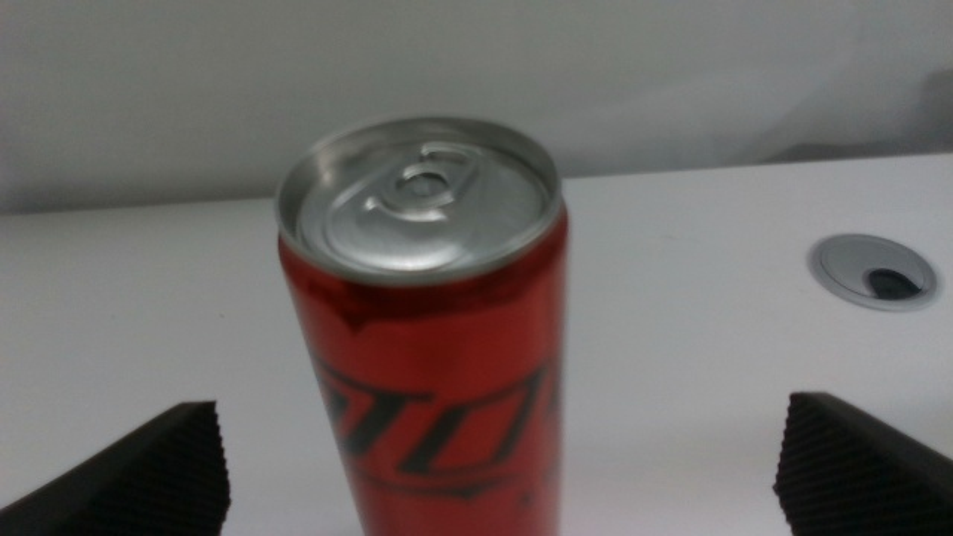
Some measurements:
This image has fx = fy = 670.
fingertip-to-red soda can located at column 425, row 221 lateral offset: Left: 0.02 m.
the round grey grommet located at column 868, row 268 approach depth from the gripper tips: 0.19 m.
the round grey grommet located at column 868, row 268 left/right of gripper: Right.
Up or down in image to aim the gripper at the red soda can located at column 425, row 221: Up.
